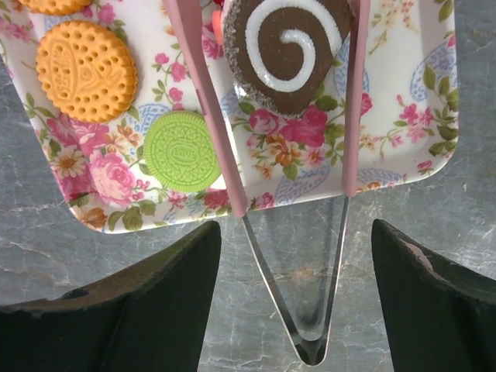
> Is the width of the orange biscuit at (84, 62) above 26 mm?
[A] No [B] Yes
[B] Yes
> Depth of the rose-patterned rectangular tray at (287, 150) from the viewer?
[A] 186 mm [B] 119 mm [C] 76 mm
[A] 186 mm
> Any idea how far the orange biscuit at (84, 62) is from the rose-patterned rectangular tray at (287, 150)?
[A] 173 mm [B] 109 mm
[B] 109 mm
